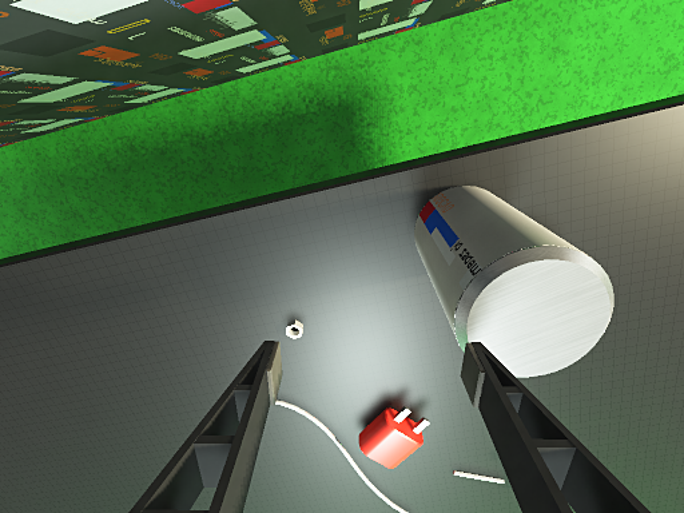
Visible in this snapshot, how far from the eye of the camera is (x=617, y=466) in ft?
1.158

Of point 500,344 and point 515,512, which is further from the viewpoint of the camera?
point 515,512

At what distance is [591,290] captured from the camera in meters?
0.142

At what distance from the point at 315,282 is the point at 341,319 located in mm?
40

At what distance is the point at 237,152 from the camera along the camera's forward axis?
1.067m

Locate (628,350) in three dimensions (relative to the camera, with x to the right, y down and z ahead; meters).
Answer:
(0.242, 0.079, 0.298)

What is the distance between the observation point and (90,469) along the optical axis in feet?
1.247

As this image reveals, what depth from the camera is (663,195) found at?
0.808 feet

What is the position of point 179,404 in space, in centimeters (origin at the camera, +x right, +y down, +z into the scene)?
(-15.5, 14.1, 33.8)

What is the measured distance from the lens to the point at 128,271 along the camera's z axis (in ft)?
0.931

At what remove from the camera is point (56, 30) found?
363 mm

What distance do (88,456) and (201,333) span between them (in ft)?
0.704

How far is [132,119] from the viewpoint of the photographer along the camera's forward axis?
3.410 feet

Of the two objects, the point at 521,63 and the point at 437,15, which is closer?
the point at 437,15

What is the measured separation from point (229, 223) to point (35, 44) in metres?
0.345

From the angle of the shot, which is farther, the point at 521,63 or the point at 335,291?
the point at 521,63

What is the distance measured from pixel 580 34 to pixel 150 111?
119.4 centimetres
